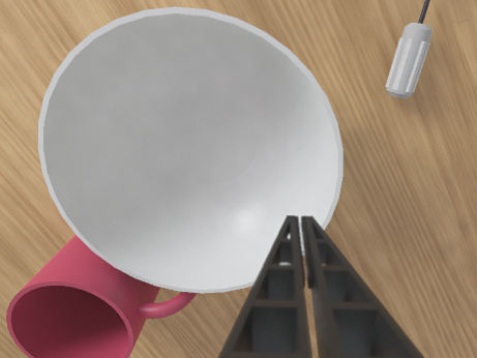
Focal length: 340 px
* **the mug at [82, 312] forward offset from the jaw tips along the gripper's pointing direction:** 9.1 centimetres
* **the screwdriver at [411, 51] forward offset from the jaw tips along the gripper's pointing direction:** 11.3 centimetres
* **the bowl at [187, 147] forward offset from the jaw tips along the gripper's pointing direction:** 12.6 centimetres
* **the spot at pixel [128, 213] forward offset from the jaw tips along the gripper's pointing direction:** 9.7 centimetres
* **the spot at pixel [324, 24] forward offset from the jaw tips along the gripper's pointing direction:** 13.0 centimetres
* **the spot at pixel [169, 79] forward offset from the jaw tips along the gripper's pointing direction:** 12.0 centimetres
